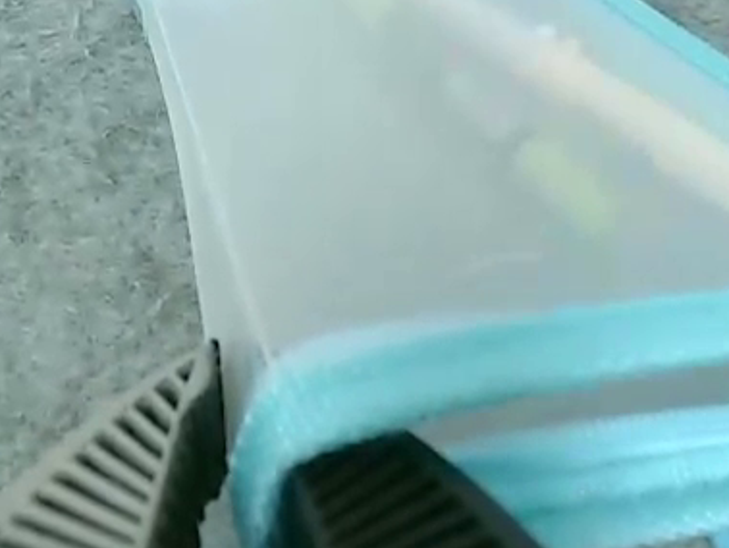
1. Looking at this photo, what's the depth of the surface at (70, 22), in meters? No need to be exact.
0.25 m
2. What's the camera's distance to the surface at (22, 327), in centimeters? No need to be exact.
20 cm
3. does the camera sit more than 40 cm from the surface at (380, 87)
No
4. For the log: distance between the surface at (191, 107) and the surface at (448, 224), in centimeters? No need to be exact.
7 cm
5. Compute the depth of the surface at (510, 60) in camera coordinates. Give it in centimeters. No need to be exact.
22 cm
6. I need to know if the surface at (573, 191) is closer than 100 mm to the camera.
No
